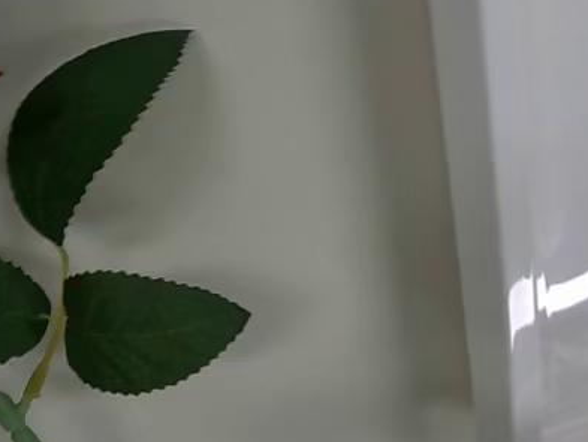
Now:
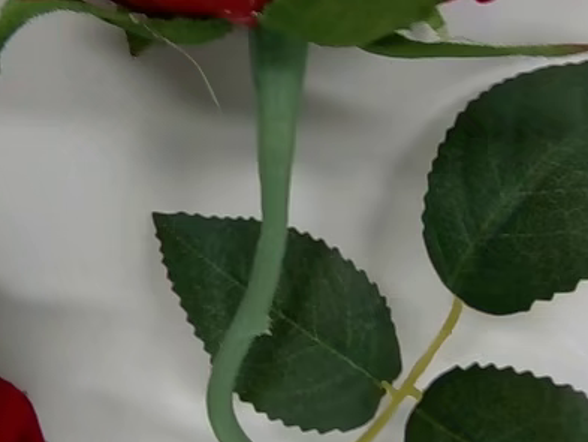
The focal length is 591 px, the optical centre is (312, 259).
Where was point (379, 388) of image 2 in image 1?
[39, 320]
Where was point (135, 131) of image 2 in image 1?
out of view
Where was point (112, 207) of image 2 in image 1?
out of view
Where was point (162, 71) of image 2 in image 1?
out of view
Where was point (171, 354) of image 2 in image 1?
out of view
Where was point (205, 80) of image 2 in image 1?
out of view
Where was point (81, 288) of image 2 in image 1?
out of view
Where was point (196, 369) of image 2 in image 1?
out of view
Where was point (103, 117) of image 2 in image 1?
out of view
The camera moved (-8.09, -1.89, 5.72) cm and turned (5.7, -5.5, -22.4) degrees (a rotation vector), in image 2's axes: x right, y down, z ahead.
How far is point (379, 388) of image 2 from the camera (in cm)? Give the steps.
Same point in image 1: (39, 320)
Lens distortion: small
Corrected for the turn = (39, 320) rotated by (-5.7, 5.5, 22.4) degrees = (89, 280)
Parallax in x = 89 - 379 = -290 px
Pixels from centre = 89 - 312 = -223 px
Depth = (focal length × move right - pixels from centre × move ahead) / parallax = (591 × (-8.09) - (-223) × 5.72) / (-290) = (-4781.19 - (-1275.56)) / (-290) = -3505.63 / (-290) = 12.1 cm
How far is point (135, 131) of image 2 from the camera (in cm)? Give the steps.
Same point in image 1: out of view, so can't triangulate
Depth ≈ 11.3 cm
